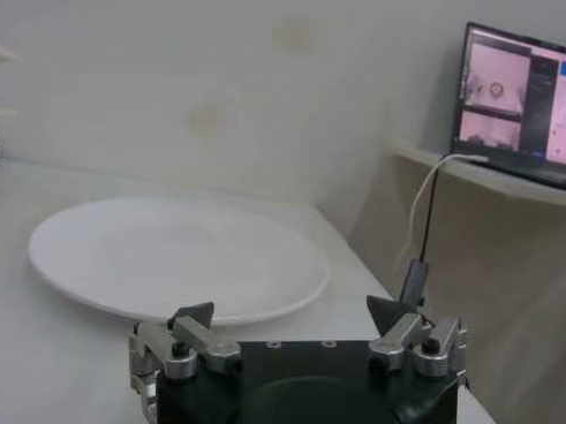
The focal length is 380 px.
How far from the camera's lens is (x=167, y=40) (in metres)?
0.685

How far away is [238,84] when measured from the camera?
2.374ft

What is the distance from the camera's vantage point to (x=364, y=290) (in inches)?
17.99

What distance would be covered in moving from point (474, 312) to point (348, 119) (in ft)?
1.849

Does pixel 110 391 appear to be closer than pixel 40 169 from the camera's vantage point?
Yes

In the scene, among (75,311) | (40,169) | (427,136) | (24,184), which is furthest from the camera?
(427,136)

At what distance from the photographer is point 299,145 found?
0.773 meters

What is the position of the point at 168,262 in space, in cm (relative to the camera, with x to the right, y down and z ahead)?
(-12.6, 5.5, 41.7)

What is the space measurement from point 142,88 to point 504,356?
3.478 feet

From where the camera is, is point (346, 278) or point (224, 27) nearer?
point (346, 278)

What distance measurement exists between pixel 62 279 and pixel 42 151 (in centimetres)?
50.5

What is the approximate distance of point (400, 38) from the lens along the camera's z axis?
2.458 feet

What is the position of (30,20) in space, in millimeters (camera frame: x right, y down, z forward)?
(-436, -331, 646)

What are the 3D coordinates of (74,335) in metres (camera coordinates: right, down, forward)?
(-0.158, 0.094, 0.281)

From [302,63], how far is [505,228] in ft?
1.921

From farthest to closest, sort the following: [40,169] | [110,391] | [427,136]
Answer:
[427,136]
[40,169]
[110,391]

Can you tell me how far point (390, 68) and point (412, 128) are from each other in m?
0.130

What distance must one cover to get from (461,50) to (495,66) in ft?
0.248

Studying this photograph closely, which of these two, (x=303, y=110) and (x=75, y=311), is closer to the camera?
(x=75, y=311)

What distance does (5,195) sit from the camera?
1.706 ft

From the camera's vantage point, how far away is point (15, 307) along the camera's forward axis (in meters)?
0.298

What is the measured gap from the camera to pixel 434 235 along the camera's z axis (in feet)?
2.794

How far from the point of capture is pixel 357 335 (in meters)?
0.358
